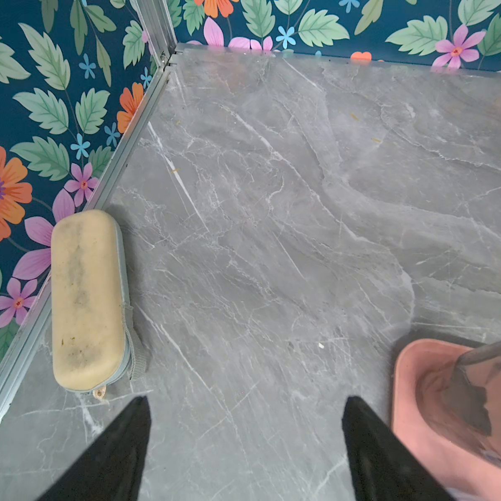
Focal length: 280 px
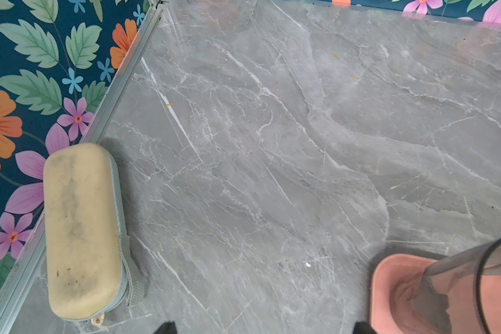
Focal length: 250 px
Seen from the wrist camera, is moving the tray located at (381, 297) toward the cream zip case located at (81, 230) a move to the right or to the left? left
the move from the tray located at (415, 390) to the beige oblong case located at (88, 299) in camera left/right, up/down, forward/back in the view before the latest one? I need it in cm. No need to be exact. left by 31 centimeters, up by 8 centimeters and forward by 2 centimeters
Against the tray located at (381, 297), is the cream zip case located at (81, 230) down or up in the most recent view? up
